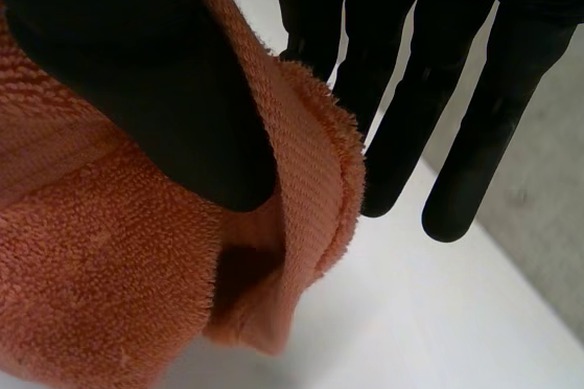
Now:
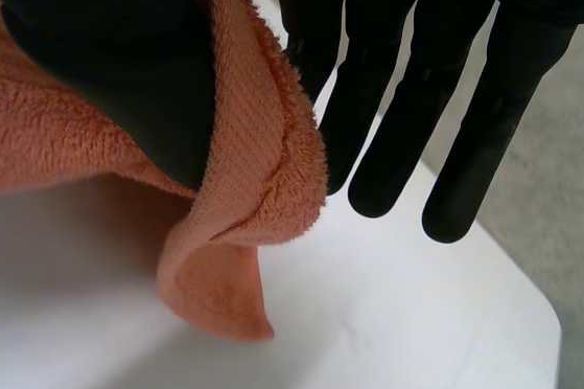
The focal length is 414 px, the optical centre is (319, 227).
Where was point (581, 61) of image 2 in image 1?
out of view
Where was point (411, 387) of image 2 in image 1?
out of view
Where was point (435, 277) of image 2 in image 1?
out of view
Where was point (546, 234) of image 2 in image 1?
out of view
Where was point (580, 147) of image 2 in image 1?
out of view
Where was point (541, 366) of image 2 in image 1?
out of view
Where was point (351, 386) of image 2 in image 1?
out of view
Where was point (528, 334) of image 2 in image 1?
out of view
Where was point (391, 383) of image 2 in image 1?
out of view
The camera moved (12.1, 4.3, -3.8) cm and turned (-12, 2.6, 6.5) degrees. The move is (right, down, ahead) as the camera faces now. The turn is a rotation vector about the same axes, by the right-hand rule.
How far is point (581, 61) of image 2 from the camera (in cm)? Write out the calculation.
In image 1: out of view, so can't triangulate
Estimated depth ≈ 49.5 cm
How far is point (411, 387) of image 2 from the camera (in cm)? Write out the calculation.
In image 1: out of view, so can't triangulate
Estimated depth ≈ 35.5 cm
